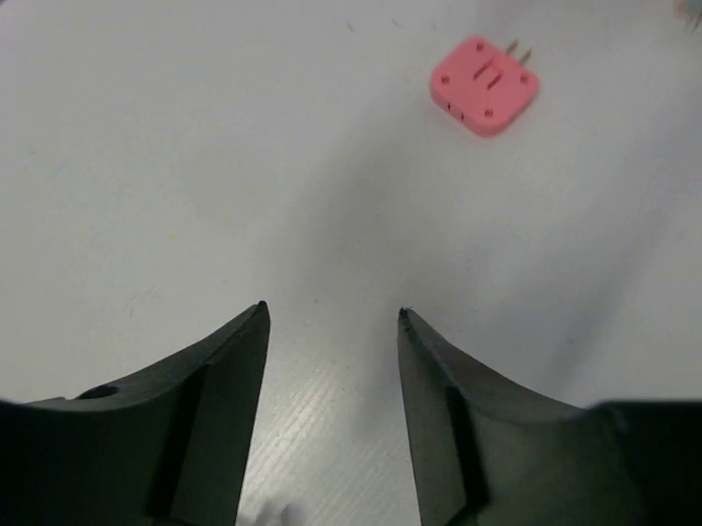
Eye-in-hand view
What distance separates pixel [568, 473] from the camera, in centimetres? about 4.3 cm
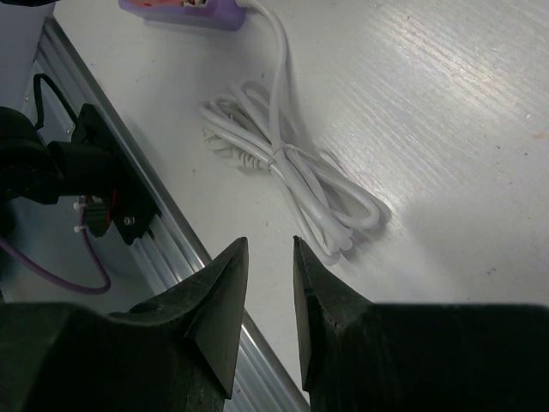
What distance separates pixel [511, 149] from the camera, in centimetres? about 18.8 cm
